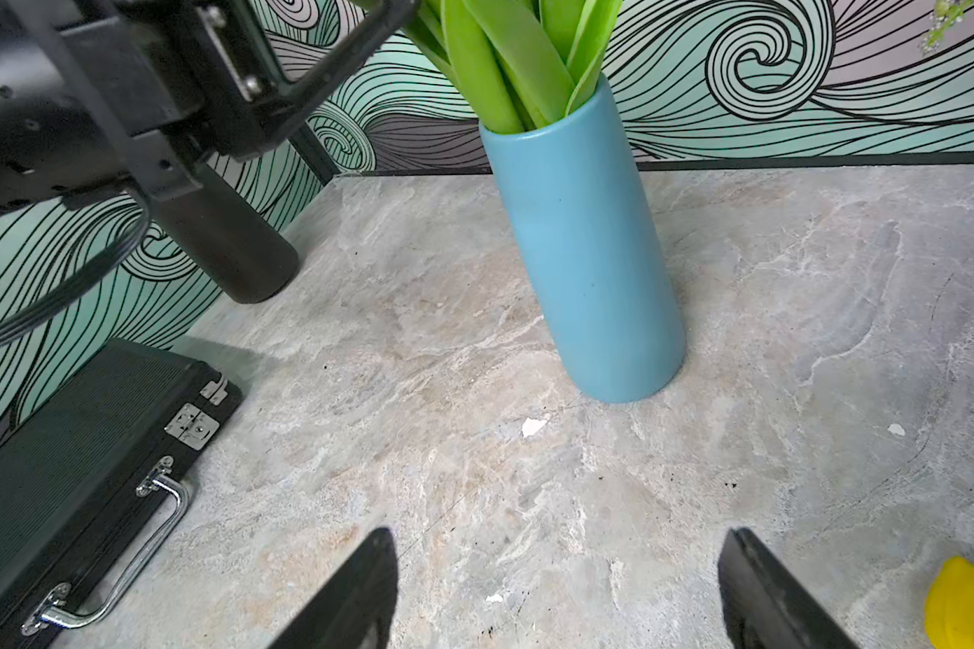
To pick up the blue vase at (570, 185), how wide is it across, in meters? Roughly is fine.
0.08 m
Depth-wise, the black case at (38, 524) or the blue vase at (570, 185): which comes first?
the blue vase
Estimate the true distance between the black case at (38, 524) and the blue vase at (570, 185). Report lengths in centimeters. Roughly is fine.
52 cm
